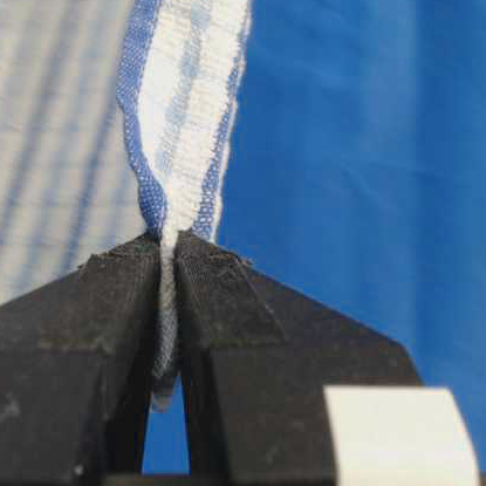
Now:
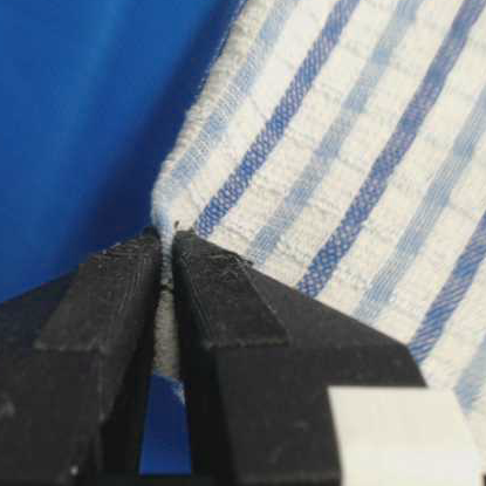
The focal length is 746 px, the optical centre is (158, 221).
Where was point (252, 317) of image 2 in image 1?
on the gripper
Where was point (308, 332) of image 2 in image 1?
on the gripper
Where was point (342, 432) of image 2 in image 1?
on the gripper
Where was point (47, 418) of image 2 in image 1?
on the gripper
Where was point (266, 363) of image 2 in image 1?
on the gripper
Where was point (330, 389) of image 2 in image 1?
on the gripper
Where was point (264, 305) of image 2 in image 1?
on the gripper
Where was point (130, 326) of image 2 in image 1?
on the gripper
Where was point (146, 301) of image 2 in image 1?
on the gripper
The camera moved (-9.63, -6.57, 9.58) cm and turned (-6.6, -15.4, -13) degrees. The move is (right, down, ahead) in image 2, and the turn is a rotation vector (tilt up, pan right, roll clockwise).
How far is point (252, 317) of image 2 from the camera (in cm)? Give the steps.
In image 1: it moves with the camera, so can't triangulate
Depth ≈ 10.3 cm
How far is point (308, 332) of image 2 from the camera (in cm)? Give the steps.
In image 1: it moves with the camera, so can't triangulate
Depth ≈ 9.7 cm
